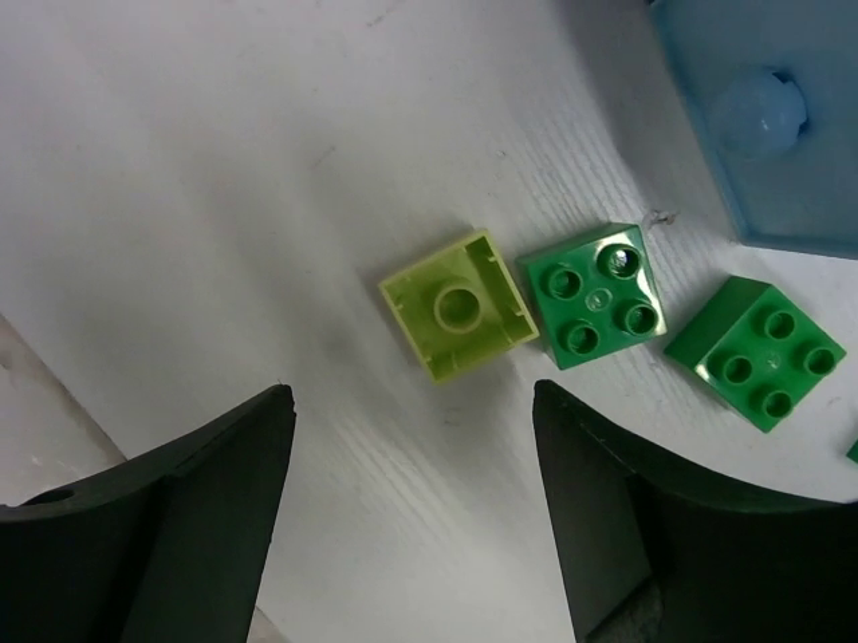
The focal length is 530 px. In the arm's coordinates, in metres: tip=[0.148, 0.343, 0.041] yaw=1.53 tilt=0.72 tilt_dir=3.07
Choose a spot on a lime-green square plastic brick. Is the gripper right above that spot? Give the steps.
Lime-green square plastic brick: pixel (457, 306)
Going straight down, the gripper lands at: (414, 378)
Gap right in the picture ≈ 0.012 m
Gap up in the picture ≈ 0.026 m
Picture right, in the arm's axes = (cos(yaw), sin(yaw)) = (cos(1.53), sin(1.53)) = (0.041, 0.999)
Picture up, in the arm's axes = (-sin(yaw), cos(yaw)) = (-0.999, 0.041)
Move = gap right × picture right + gap up × picture up = 0.012 × (0.041, 0.999) + 0.026 × (-0.999, 0.041) = (-0.025, 0.013) m
Goal = tip + move = (0.148, 0.343) + (-0.025, 0.013) = (0.123, 0.356) m
Distance to move = √((-0.025)² + 0.013²) = 0.028 m
Lined up (within 0.02 m)? 0.028 ≥ 0.02, so no
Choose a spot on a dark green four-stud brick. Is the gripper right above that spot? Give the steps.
Dark green four-stud brick: pixel (593, 295)
Going straight down, the gripper lands at: (414, 378)
Gap right in the picture ≈ 0.048 m
Gap up in the picture ≈ 0.027 m
Picture right, in the arm's axes = (cos(yaw), sin(yaw)) = (cos(1.53), sin(1.53)) = (0.041, 0.999)
Picture up, in the arm's axes = (-sin(yaw), cos(yaw)) = (-0.999, 0.041)
Move = gap right × picture right + gap up × picture up = 0.048 × (0.041, 0.999) + 0.027 × (-0.999, 0.041) = (-0.025, 0.049) m
Goal = tip + move = (0.148, 0.343) + (-0.025, 0.049) = (0.123, 0.392) m
Distance to move = √((-0.025)² + 0.049²) = 0.055 m
Lined up (within 0.02 m)? 0.055 ≥ 0.02, so no
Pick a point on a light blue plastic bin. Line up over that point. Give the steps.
Light blue plastic bin: pixel (818, 201)
Going straight down, the gripper lands at: (414, 378)
Gap right in the picture ≈ 0.092 m
Gap up in the picture ≈ 0.050 m
Picture right, in the arm's axes = (cos(yaw), sin(yaw)) = (cos(1.53), sin(1.53)) = (0.041, 0.999)
Picture up, in the arm's axes = (-sin(yaw), cos(yaw)) = (-0.999, 0.041)
Move = gap right × picture right + gap up × picture up = 0.092 × (0.041, 0.999) + 0.050 × (-0.999, 0.041) = (-0.046, 0.094) m
Goal = tip + move = (0.148, 0.343) + (-0.046, 0.094) = (0.102, 0.437) m
Distance to move = √((-0.046)² + 0.094²) = 0.105 m
Lined up already (within 0.02 m)? 0.105 ≥ 0.02, so no
